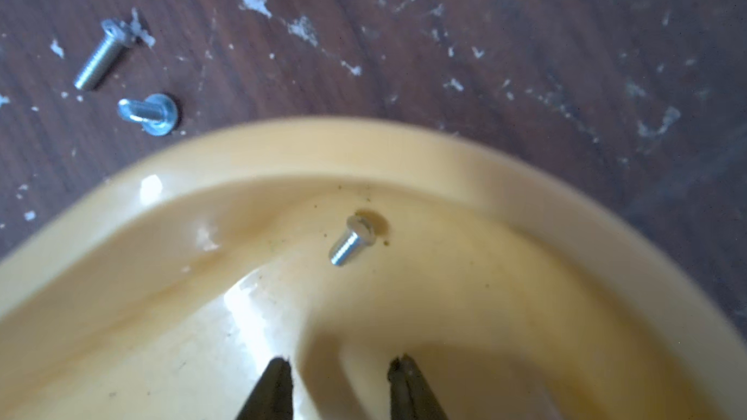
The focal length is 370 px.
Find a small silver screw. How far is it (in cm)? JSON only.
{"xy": [119, 37], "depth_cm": 10.5}
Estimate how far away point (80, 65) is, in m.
0.114
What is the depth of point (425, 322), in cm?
10.0
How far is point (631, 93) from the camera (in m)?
0.091
